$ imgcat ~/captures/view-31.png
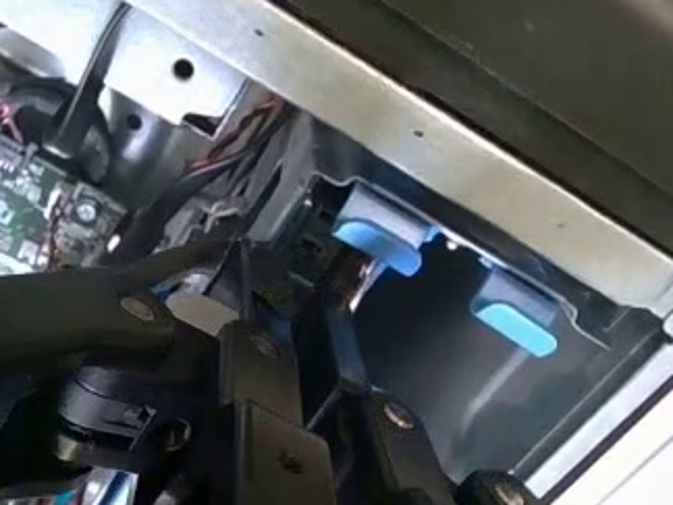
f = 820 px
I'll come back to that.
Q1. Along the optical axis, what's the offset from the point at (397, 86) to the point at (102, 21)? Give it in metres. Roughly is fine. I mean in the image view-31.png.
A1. 0.06

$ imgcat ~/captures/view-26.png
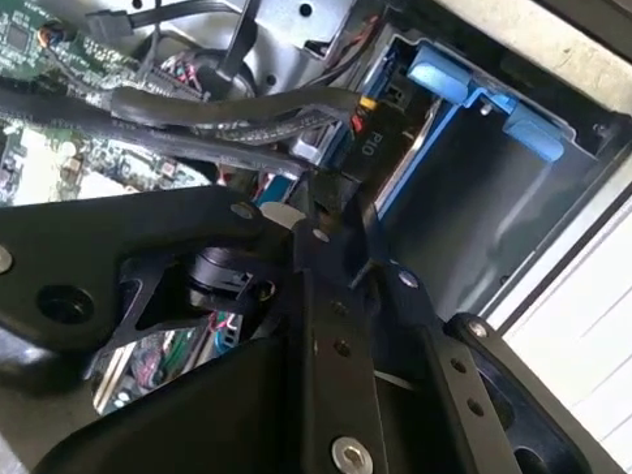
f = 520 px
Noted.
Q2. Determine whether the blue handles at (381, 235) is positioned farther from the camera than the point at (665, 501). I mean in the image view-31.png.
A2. no

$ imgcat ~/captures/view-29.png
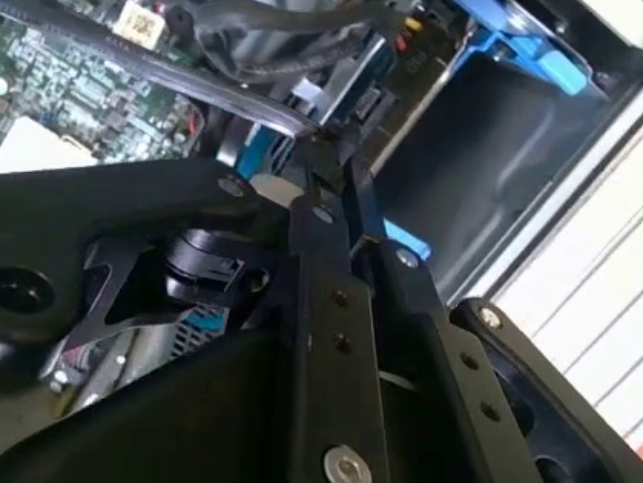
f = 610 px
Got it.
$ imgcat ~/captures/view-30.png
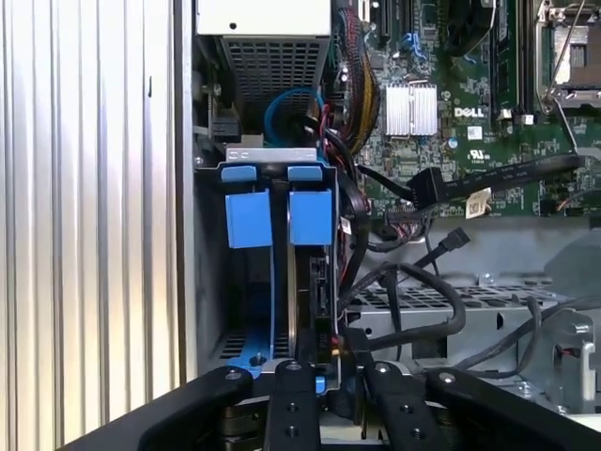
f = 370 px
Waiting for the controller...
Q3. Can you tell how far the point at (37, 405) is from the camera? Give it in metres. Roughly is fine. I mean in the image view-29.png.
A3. 0.07

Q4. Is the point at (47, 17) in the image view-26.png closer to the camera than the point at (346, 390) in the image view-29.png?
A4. no

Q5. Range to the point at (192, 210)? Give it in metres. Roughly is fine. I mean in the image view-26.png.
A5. 0.10

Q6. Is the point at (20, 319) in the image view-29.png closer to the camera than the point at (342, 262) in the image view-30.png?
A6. yes

